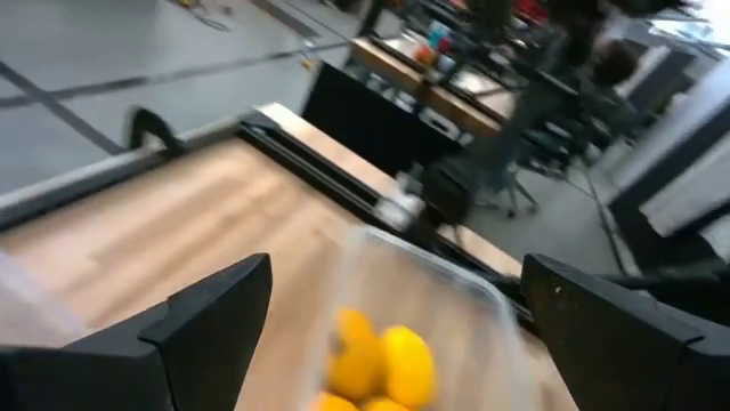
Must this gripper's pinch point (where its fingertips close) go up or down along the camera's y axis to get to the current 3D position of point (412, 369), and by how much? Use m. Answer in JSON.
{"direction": "down", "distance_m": 0.148}

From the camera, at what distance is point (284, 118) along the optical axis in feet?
2.512

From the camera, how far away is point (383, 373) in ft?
1.245

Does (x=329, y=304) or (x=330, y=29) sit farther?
(x=330, y=29)

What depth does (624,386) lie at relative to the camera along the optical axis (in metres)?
0.071

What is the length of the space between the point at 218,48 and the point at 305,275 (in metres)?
3.033

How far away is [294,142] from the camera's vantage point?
69.7 centimetres

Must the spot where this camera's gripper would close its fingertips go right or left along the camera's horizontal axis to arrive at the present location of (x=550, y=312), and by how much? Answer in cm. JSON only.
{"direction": "right", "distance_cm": 3.6}

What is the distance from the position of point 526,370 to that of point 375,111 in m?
1.249

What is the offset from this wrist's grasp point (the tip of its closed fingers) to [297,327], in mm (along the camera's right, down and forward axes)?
(-92, 119, 320)

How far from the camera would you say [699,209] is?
2958 millimetres

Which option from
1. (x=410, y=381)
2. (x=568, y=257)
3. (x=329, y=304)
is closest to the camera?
(x=410, y=381)

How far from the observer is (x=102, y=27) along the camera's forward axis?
240.9 cm

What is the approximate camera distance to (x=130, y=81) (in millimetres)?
2127

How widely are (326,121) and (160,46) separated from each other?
5.648 ft

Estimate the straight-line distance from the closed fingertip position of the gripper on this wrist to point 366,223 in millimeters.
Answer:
526

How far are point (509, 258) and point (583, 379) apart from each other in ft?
2.360

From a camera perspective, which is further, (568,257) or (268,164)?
(568,257)

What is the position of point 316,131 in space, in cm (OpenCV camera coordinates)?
(-10.8, -16.3, 78.4)

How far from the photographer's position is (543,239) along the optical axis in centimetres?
291.4

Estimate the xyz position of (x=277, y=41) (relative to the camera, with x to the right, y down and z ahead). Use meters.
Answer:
(-0.883, -1.646, 3.626)

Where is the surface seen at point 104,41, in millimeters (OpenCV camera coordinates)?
(-1664, -1056, 2311)

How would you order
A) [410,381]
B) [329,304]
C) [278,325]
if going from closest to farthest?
[410,381], [278,325], [329,304]

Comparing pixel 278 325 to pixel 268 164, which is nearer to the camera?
pixel 278 325

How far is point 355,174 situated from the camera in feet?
2.385

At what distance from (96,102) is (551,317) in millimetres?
2358

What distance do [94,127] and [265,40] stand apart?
2.174m
